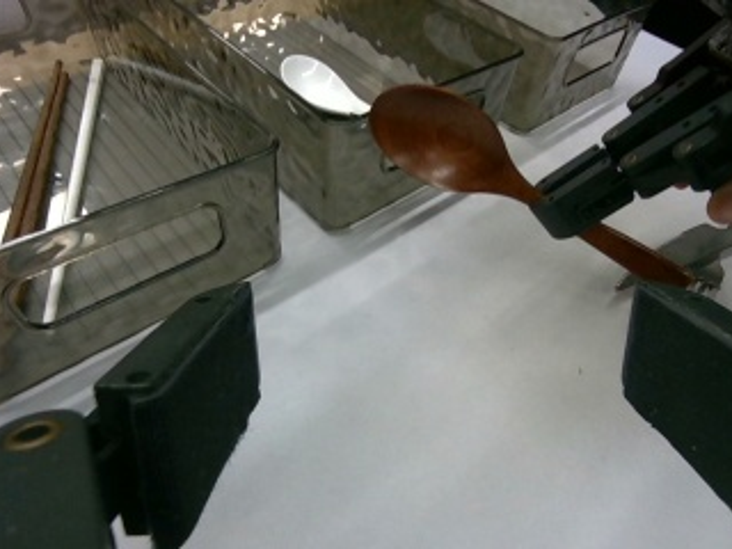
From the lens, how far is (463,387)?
0.781ft

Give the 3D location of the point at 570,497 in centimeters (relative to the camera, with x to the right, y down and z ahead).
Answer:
(8.9, 9.7, 20.7)

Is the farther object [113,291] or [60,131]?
[60,131]

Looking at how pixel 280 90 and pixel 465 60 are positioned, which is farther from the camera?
pixel 465 60

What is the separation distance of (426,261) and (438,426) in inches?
3.92

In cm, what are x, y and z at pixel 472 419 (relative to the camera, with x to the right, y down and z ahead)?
(5.0, 6.8, 22.8)

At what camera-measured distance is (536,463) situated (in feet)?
0.709

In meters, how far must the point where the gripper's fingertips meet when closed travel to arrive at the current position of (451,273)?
0.175

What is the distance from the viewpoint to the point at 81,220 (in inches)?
7.26

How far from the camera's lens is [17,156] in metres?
0.316

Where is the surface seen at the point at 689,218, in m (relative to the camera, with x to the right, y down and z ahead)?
(0.228, -0.040, 0.332)

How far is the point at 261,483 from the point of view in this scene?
205mm

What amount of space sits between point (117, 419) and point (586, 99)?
17.79 inches

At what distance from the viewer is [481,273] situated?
0.286 metres

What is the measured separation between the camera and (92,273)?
26.4 cm

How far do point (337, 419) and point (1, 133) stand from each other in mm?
286

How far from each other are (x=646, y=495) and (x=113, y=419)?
0.226 meters

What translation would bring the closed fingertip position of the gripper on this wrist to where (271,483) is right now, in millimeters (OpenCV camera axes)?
(-56, 78, 92)

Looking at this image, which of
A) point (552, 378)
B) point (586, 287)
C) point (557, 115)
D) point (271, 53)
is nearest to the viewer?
point (552, 378)

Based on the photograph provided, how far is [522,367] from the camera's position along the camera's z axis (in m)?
0.248

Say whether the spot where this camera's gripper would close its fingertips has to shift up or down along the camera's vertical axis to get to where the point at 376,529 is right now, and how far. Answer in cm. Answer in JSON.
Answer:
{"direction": "down", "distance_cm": 9.3}

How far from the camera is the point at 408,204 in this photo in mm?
318

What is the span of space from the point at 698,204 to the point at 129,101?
1.362 feet

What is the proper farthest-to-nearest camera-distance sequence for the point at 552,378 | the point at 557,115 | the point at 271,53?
the point at 271,53 > the point at 557,115 > the point at 552,378

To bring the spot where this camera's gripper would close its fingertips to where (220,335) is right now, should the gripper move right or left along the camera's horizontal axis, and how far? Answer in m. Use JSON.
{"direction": "left", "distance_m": 0.042}

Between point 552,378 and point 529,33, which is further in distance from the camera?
point 529,33

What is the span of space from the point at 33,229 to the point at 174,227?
0.068 meters
